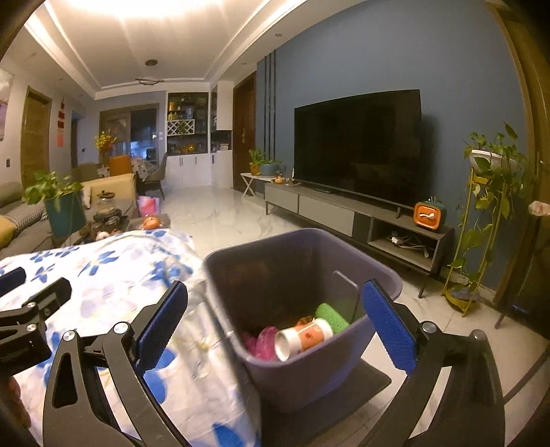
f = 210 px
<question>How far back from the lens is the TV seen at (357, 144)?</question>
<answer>154.4 cm</answer>
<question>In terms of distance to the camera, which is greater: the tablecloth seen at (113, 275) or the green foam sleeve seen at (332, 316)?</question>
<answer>The green foam sleeve</answer>
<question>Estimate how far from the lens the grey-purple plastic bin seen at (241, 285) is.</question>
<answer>36.9 cm</answer>
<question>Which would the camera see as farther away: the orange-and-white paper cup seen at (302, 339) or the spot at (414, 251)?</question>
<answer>The spot at (414, 251)</answer>
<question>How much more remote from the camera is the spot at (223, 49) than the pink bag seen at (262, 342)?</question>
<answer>227.9 cm</answer>
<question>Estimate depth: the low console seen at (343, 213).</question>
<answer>150.7 cm</answer>
